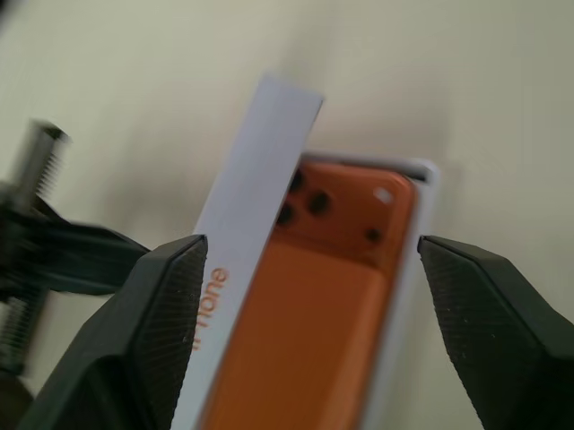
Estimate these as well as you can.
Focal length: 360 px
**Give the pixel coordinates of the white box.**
(422, 167)

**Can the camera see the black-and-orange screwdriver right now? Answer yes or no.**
no

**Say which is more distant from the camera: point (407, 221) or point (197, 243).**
point (407, 221)

